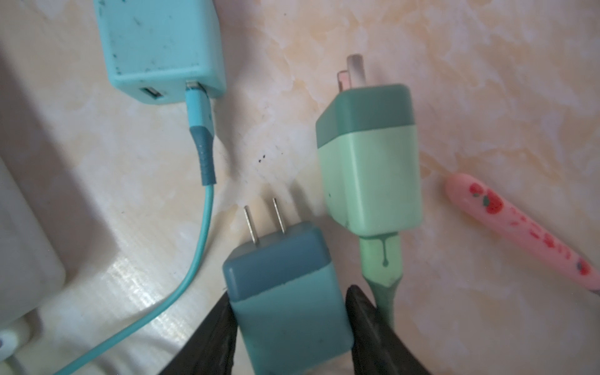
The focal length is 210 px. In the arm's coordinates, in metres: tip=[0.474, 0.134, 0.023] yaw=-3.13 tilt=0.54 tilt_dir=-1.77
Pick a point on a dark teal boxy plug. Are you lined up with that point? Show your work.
Dark teal boxy plug: at (285, 292)
Spot straight below the gripper: (293, 300)
Offset right in the picture ≈ -0.006 m
Offset up in the picture ≈ 0.010 m
Picture right, in the arm's axes = (cos(yaw), sin(yaw)) = (cos(-3.13), sin(-3.13)) = (-1.000, -0.012)
Picture up, in the arm's axes = (-sin(yaw), cos(yaw)) = (0.012, -1.000)
Move = offset right × picture right + offset up × picture up = -0.006 × (-1.000, -0.012) + 0.010 × (0.012, -1.000) = (0.006, -0.010) m
Goal = tip + move = (0.474, 0.134) + (0.006, -0.010) = (0.480, 0.124) m
Length of the move = √(0.006² + (-0.010)²) = 0.012 m
Lined up (within 0.02 m)? 0.012 < 0.02, so yes
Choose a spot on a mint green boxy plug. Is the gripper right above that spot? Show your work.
Mint green boxy plug: at (369, 175)
Spot straight below the gripper: (293, 300)
Offset right in the picture ≈ 0.021 m
Offset up in the picture ≈ 0.050 m
Picture right, in the arm's axes = (cos(yaw), sin(yaw)) = (cos(-3.13), sin(-3.13)) = (-1.000, -0.012)
Picture up, in the arm's axes = (-sin(yaw), cos(yaw)) = (0.012, -1.000)
Move = offset right × picture right + offset up × picture up = 0.021 × (-1.000, -0.012) + 0.050 × (0.012, -1.000) = (-0.020, -0.050) m
Goal = tip + move = (0.474, 0.134) + (-0.020, -0.050) = (0.454, 0.084) m
Length of the move = √((-0.020)² + (-0.050)²) = 0.054 m
Lined up (within 0.02 m)? 0.054 ≥ 0.02, so no
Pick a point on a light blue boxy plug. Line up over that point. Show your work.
Light blue boxy plug: at (162, 48)
Spot straight below the gripper: (293, 300)
Offset right in the picture ≈ -0.051 m
Offset up in the picture ≈ 0.094 m
Picture right, in the arm's axes = (cos(yaw), sin(yaw)) = (cos(-3.13), sin(-3.13)) = (-1.000, -0.012)
Picture up, in the arm's axes = (-sin(yaw), cos(yaw)) = (0.012, -1.000)
Move = offset right × picture right + offset up × picture up = -0.051 × (-1.000, -0.012) + 0.094 × (0.012, -1.000) = (0.052, -0.093) m
Goal = tip + move = (0.474, 0.134) + (0.052, -0.093) = (0.526, 0.041) m
Length of the move = √(0.052² + (-0.093)²) = 0.107 m
Already lined up (within 0.02 m)? 0.107 ≥ 0.02, so no
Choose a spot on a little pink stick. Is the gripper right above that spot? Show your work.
Little pink stick: at (519, 227)
Spot straight below the gripper: (293, 300)
Offset right in the picture ≈ 0.108 m
Offset up in the picture ≈ 0.030 m
Picture right, in the arm's axes = (cos(yaw), sin(yaw)) = (cos(-3.13), sin(-3.13)) = (-1.000, -0.012)
Picture up, in the arm's axes = (-sin(yaw), cos(yaw)) = (0.012, -1.000)
Move = offset right × picture right + offset up × picture up = 0.108 × (-1.000, -0.012) + 0.030 × (0.012, -1.000) = (-0.108, -0.031) m
Goal = tip + move = (0.474, 0.134) + (-0.108, -0.031) = (0.366, 0.103) m
Length of the move = √((-0.108)² + (-0.031)²) = 0.112 m
Lined up (within 0.02 m)? 0.112 ≥ 0.02, so no
